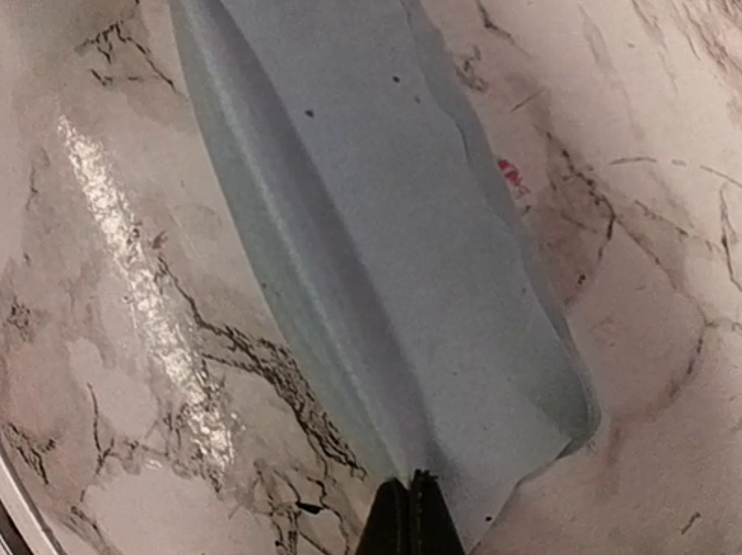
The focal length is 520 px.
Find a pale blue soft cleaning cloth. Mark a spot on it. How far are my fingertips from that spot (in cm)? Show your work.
Where the fingertips would meet: pixel (407, 504), depth ~ 9.4 cm
Pale blue soft cleaning cloth: pixel (415, 307), depth ~ 9.9 cm
Forward = object depth - fingertip depth = 9.9 - 9.4 = 0.5 cm
Right of the fingertips ~ 0.2 cm
Down from the fingertips ~ -3.9 cm
Straight-line distance = sqrt(forward**2 + right**2 + down**2) = sqrt(0.5**2 + 0.2**2 + (-3.9)**2) = 3.9 cm
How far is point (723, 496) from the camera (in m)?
0.120
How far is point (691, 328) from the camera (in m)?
0.123
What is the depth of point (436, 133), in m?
0.106
